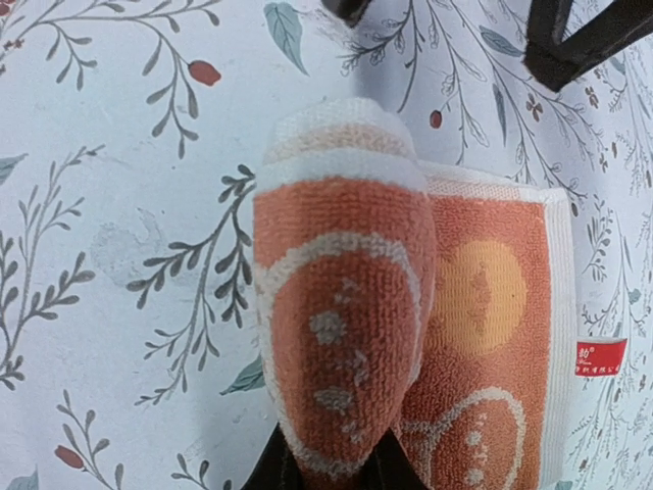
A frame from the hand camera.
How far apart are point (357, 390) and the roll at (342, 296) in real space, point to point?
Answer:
About 1.8 centimetres.
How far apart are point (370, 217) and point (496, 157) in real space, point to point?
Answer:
About 10.0 centimetres.
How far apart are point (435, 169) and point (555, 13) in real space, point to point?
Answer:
About 6.8 centimetres.
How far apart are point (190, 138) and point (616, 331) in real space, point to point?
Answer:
About 25.9 centimetres.
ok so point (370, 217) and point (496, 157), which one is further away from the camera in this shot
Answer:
Point (496, 157) is the more distant one.
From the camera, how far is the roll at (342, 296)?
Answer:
It's roughly 6.0 centimetres from the lens.
